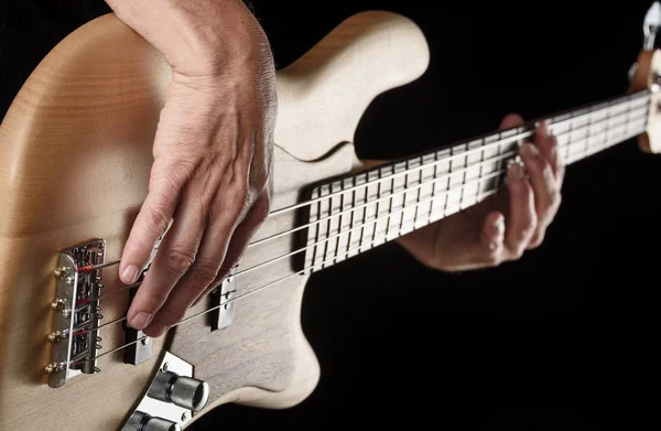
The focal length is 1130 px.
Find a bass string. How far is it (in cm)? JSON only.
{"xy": [282, 279], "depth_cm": 107.9}
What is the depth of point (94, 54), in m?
0.884
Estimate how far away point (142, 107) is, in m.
0.906
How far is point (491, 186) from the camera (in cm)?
131.6
